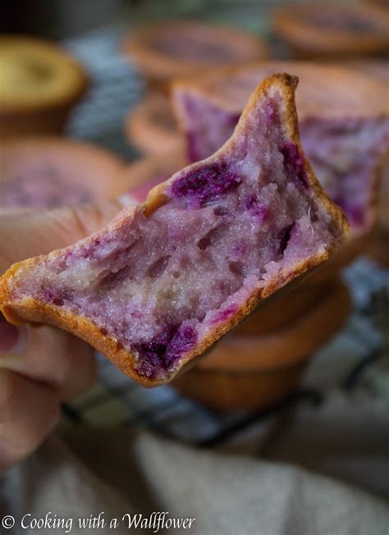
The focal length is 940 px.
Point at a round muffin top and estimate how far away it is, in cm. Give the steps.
Pixel: (190, 47)
Opposite edges: (125, 48), (266, 47)
Size in the image = sqrt((266 - 125)^2 + (48 - 47)^2) = 141 px
True size: about 7.5 cm
Distance from the camera = focal length * true size / size in the image = 940 * 7.5 / 141 = 50.0 cm
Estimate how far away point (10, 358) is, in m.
0.227
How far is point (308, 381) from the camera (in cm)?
34.5
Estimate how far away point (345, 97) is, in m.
0.308
